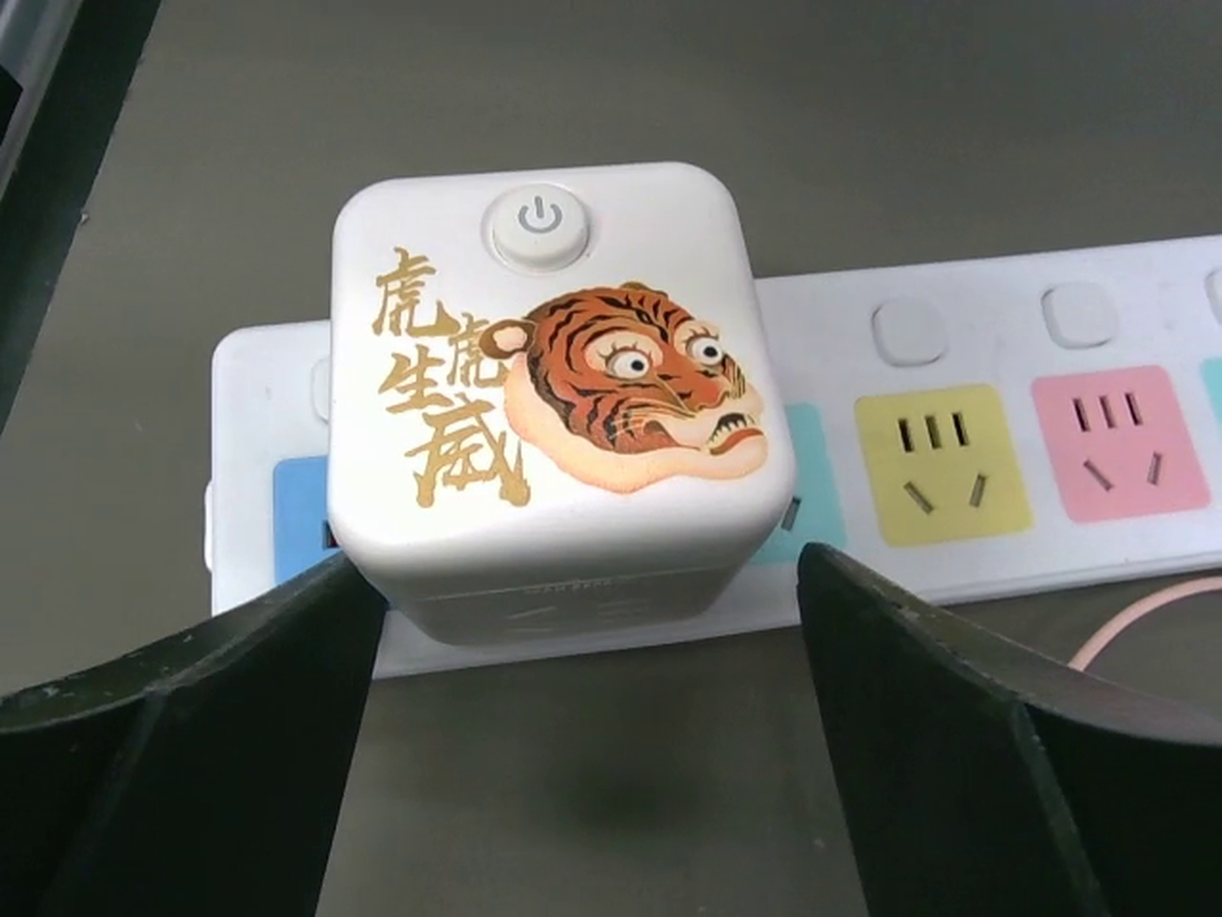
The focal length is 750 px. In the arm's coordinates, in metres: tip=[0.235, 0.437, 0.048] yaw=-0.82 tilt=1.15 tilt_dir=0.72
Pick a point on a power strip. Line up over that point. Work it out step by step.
Power strip: at (1003, 419)
Going straight down, the gripper lands at: (592, 566)
Offset right in the picture ≈ 0.091 m
Offset up in the picture ≈ 0.034 m
Picture right, in the arm's axes = (cos(yaw), sin(yaw)) = (cos(-0.82), sin(-0.82)) = (0.682, -0.731)
Picture up, in the arm's axes = (-sin(yaw), cos(yaw)) = (0.731, 0.682)
Move = offset right × picture right + offset up × picture up = 0.091 × (0.682, -0.731) + 0.034 × (0.731, 0.682) = (0.087, -0.043) m
Goal = tip + move = (0.235, 0.437) + (0.087, -0.043) = (0.322, 0.394) m
Distance to move = √(0.087² + (-0.043)²) = 0.097 m
Lined up before the move (within 0.02 m)? 0.097 ≥ 0.02, so no
